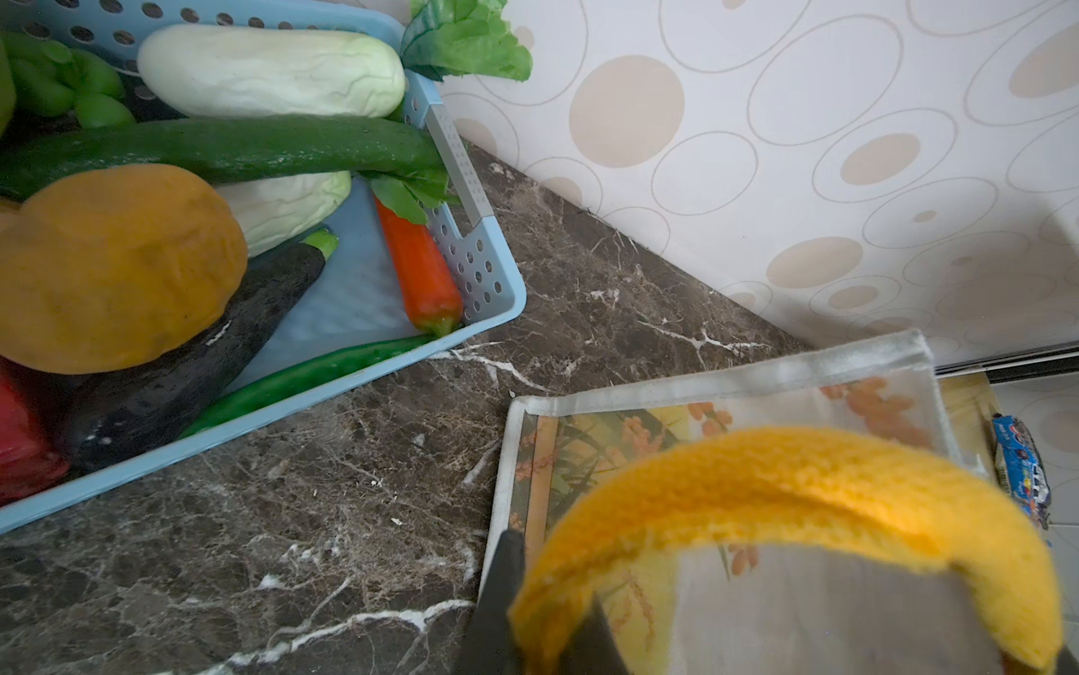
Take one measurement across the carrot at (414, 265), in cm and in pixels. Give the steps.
True size ≈ 3.2 cm
Edge pixels: (397, 273), (440, 254)
Size in the image = √((440 - 397)² + (273 - 254)²) = 47 px
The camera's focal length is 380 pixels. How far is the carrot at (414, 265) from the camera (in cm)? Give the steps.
Distance = focal length · true size / size in the image = 380 · 3.2 / 47 = 25.9 cm
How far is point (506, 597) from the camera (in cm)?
7.0
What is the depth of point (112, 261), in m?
0.135
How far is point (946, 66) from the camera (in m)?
0.291
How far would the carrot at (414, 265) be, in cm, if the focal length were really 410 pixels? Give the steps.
Distance = focal length · true size / size in the image = 410 · 3.2 / 47 = 27.9 cm
